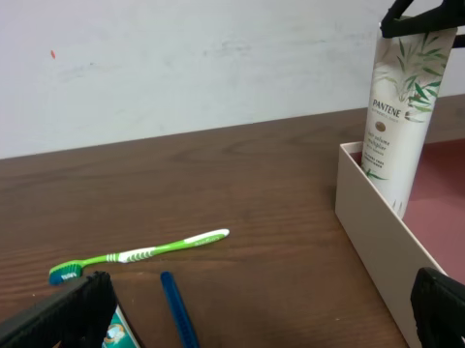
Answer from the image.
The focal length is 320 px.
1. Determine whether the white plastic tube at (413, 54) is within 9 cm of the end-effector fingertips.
no
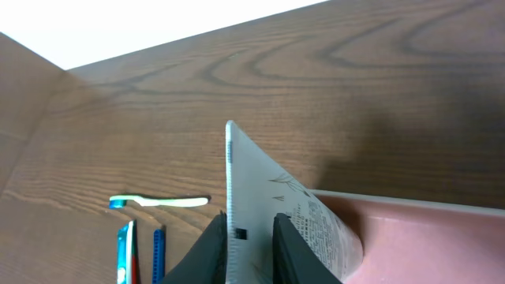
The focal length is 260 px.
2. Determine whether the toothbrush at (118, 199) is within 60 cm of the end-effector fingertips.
yes
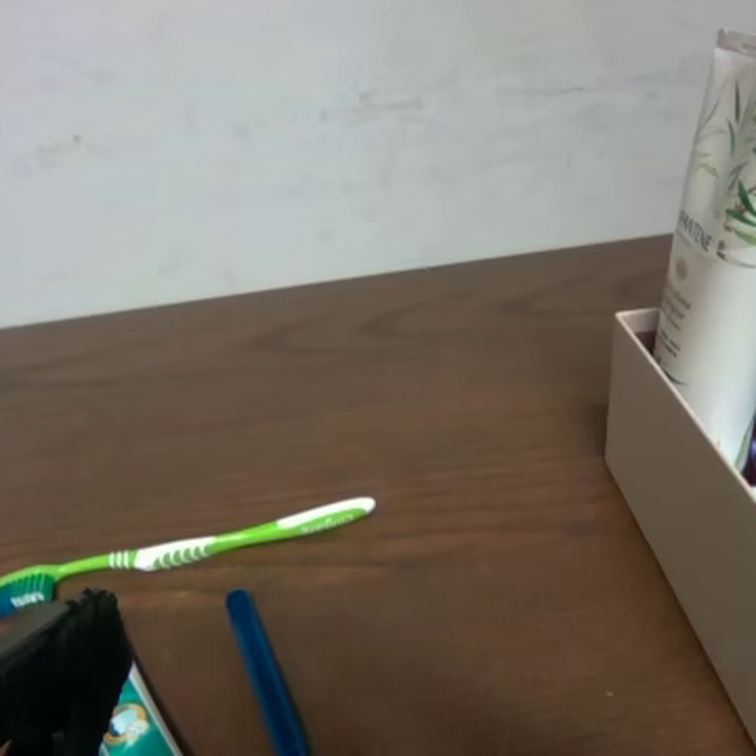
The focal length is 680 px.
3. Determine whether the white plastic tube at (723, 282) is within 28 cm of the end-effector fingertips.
yes
